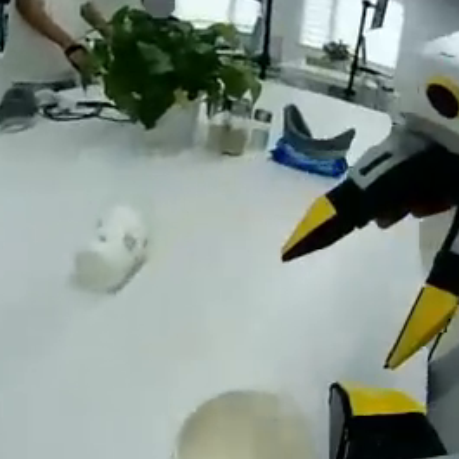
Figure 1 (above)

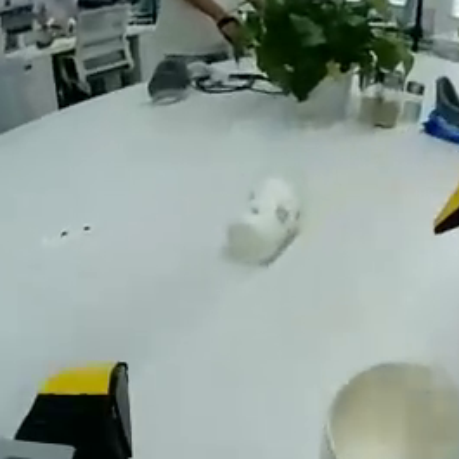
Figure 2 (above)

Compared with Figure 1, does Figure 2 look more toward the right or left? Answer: left
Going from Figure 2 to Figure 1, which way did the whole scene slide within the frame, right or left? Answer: left
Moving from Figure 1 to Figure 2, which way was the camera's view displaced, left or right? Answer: left
